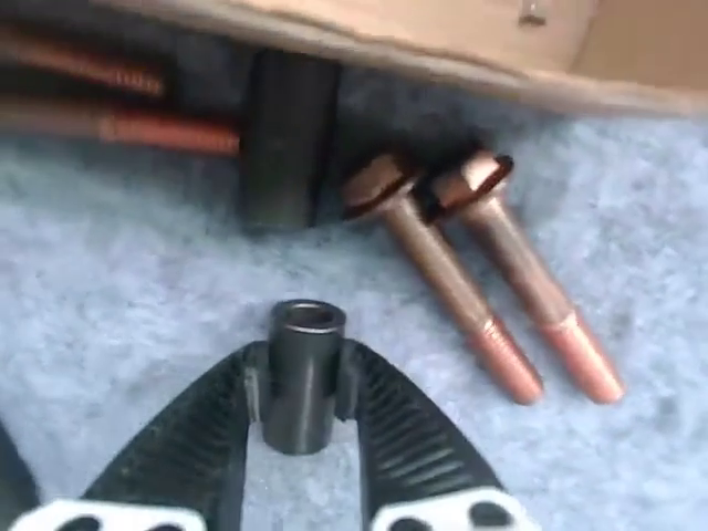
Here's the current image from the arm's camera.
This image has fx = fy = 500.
Distance from camera to the point at column 582, row 413 minus distance to the held sleeve at column 304, row 333: what is it, in cm?
Answer: 3 cm
Seen from the camera, which is farther off, the point at column 478, row 207 or the point at column 20, row 267?
Answer: The point at column 20, row 267
What's the depth to the point at column 87, row 114, in cm?
Answer: 11 cm
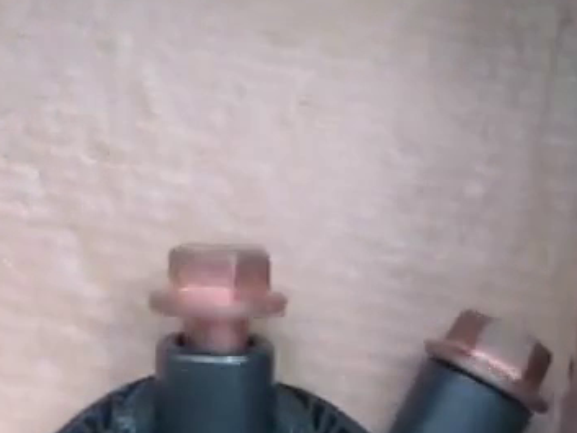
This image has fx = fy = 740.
Distance from camera to the cardboard box at column 262, row 54 minus distance to the point at column 211, row 281: what is it, in cm?
Answer: 3 cm
Seen from the camera, which is farther off, the point at column 409, row 146 or the copper bolt at column 219, row 283?
Answer: The point at column 409, row 146
What's the depth to the point at column 347, row 296, in cm?
Answer: 13 cm
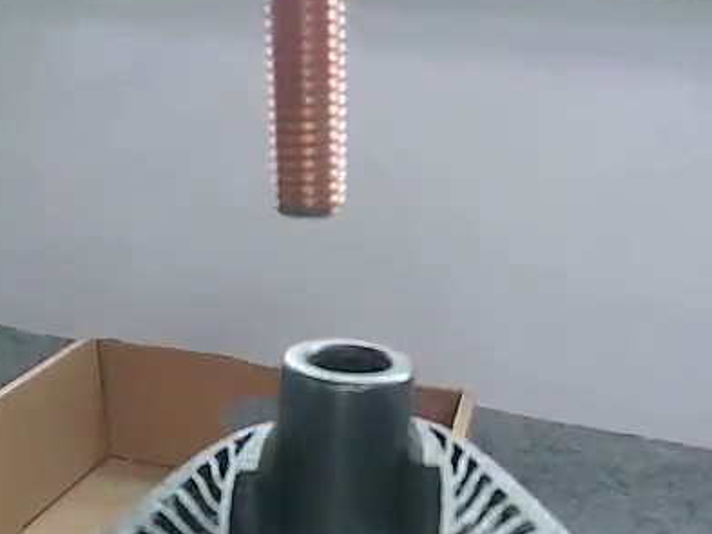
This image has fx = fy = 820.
Seen from the camera, which is farther off, the dark sleeve at column 341, row 458 or the point at column 194, row 437?
Answer: The point at column 194, row 437
What's the depth to the point at column 312, row 181, in cm?
Answer: 10 cm
